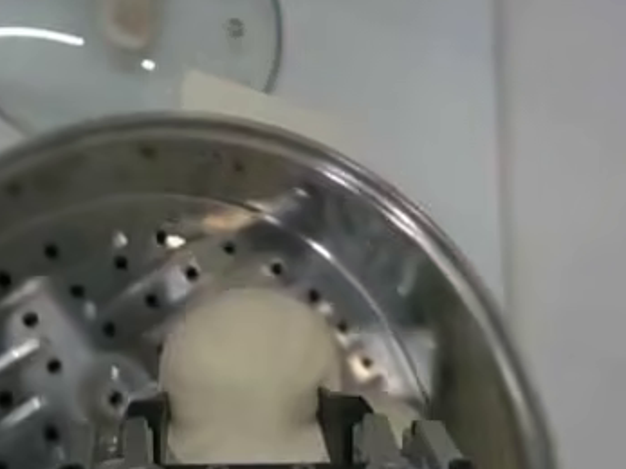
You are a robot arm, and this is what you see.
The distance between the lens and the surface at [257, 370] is 0.225 meters.
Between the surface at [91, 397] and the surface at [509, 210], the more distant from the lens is the surface at [509, 210].
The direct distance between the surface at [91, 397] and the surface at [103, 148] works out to 0.113 meters.
